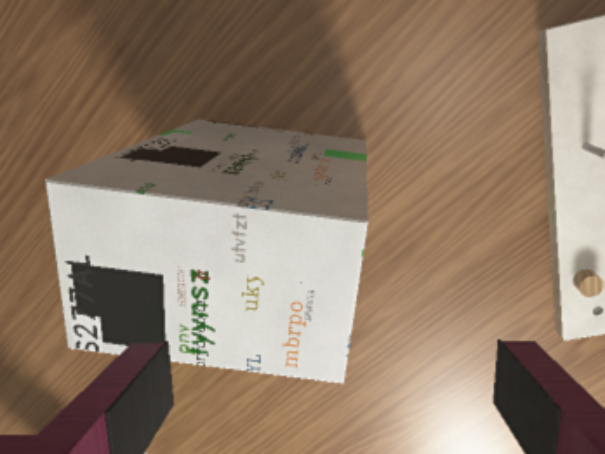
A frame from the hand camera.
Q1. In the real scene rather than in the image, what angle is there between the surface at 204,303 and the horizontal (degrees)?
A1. 0°

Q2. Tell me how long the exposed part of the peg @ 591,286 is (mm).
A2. 11mm

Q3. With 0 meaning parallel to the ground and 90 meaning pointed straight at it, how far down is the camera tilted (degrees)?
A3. 69°

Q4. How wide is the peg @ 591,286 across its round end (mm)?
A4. 16mm

